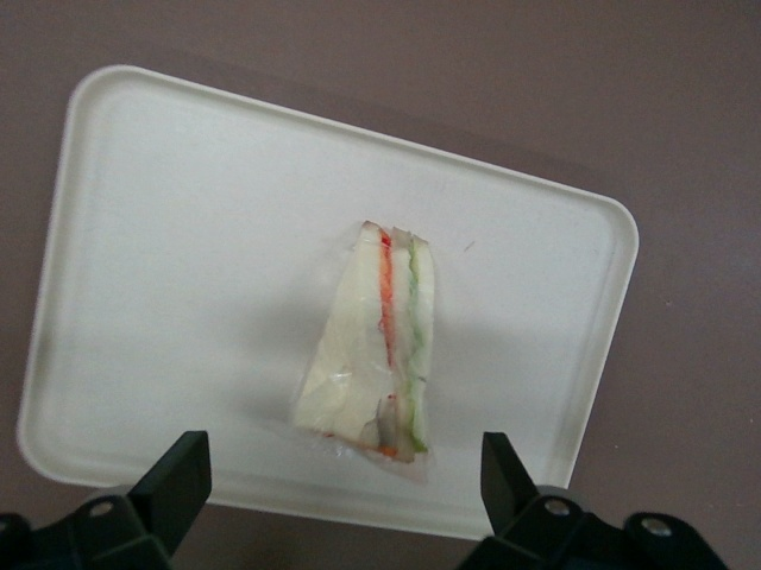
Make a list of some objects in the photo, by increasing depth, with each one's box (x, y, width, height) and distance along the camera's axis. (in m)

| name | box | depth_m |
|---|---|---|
| white tray | [19, 66, 620, 472] | 0.297 |
| wrapped sandwich | [293, 222, 141, 241] | 0.308 |

